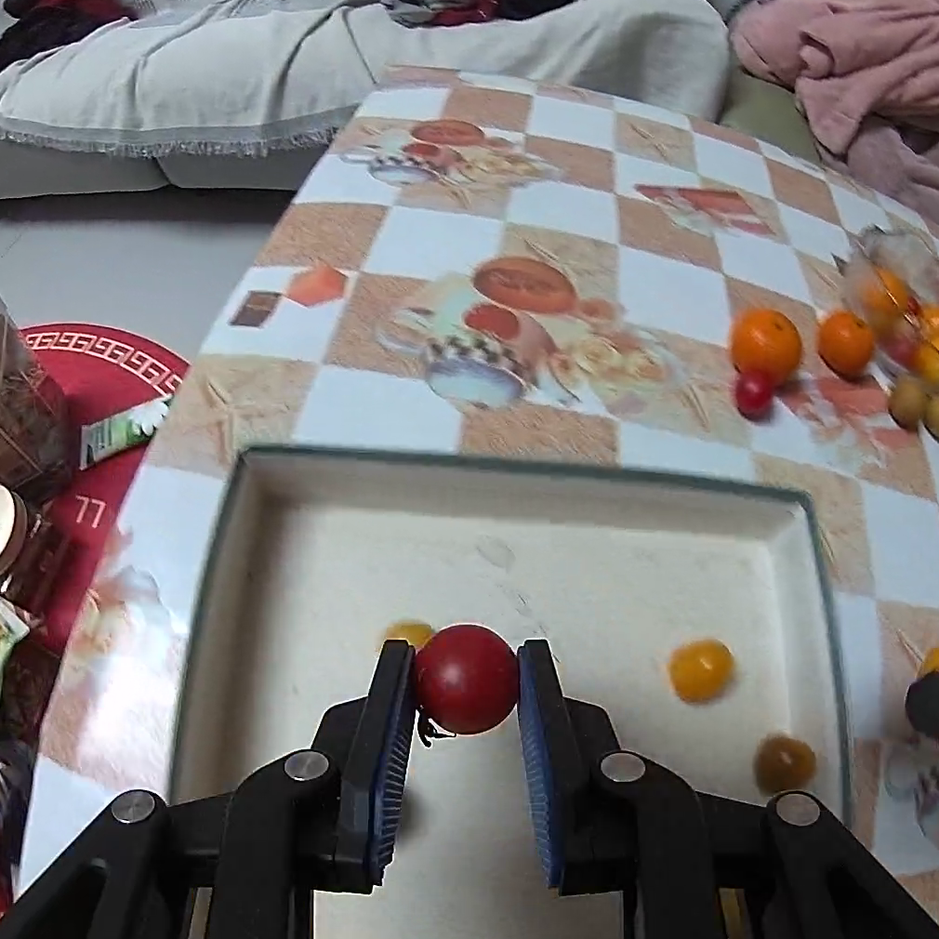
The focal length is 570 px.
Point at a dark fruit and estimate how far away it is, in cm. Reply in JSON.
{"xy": [752, 388], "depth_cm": 23.8}
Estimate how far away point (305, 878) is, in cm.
6.4
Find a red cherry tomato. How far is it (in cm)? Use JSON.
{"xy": [463, 669], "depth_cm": 11.1}
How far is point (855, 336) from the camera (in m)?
0.25
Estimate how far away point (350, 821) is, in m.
0.07
